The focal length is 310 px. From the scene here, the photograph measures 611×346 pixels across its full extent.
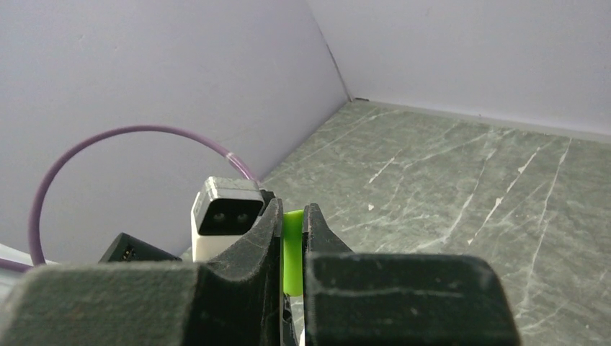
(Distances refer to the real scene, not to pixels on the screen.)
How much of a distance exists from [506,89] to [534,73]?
0.190 ft

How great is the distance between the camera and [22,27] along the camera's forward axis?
495 mm

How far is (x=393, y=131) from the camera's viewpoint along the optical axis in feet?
2.350

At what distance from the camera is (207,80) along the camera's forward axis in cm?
68.5

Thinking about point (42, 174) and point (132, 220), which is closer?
point (42, 174)

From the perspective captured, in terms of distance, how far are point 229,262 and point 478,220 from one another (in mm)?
481

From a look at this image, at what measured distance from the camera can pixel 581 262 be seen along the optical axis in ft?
1.228

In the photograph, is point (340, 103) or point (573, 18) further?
point (340, 103)

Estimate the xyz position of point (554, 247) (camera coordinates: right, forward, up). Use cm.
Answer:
(31.3, 39.8, -9.8)

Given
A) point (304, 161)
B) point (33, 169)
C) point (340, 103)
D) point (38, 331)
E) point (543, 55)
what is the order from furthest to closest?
point (340, 103)
point (304, 161)
point (33, 169)
point (543, 55)
point (38, 331)

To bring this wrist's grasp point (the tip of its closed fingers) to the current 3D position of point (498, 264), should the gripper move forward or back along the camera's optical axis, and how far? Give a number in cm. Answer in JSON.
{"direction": "forward", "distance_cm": 26.4}

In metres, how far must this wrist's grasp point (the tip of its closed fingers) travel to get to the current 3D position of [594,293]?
0.398

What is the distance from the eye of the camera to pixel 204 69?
674 millimetres

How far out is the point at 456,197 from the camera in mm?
516

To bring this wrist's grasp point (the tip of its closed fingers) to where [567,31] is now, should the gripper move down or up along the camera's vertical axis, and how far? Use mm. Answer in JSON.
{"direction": "up", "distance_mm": 213}

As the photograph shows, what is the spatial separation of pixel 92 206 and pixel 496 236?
2.369ft

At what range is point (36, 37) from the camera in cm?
50.7

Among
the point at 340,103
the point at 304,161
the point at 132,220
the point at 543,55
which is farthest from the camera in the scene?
the point at 340,103

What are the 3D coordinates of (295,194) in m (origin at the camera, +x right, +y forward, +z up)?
(-0.035, 0.707, -0.053)

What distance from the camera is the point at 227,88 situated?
715 mm

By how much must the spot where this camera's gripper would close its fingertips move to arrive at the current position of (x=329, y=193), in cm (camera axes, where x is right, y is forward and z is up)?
(4.5, 51.1, -2.8)

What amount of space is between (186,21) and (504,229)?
0.681 metres

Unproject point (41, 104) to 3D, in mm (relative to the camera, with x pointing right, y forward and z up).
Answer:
(-464, 532, 116)

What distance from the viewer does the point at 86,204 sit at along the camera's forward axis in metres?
0.610

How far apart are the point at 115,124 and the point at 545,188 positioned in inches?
29.61

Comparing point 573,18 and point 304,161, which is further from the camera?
point 304,161

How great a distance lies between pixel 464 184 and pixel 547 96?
0.653 ft
